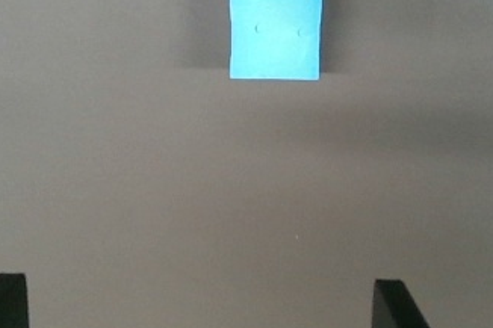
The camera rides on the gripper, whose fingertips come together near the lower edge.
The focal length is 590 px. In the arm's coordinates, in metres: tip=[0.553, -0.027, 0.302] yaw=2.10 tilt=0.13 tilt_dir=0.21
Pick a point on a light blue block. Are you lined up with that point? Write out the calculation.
Light blue block: at (274, 20)
Spot straight below the gripper: (240, 89)
Offset right in the image ≈ 0.025 m
Offset up in the image ≈ 0.059 m
Image right, in the arm's axes = (cos(yaw), sin(yaw)) = (cos(2.10), sin(2.10)) = (-0.505, 0.863)
Image up, in the arm's axes = (-sin(yaw), cos(yaw)) = (-0.863, -0.505)
Move = offset right · image right + offset up · image up = 0.025 · (-0.505, 0.863) + 0.059 · (-0.863, -0.505) = (-0.064, -0.008) m
Target = tip + move = (0.553, -0.027) + (-0.064, -0.008) = (0.489, -0.035) m
Length of the move = √((-0.064)² + (-0.008)²) = 0.064 m
Lined up (within 0.02 m)? 0.064 ≥ 0.02, so no
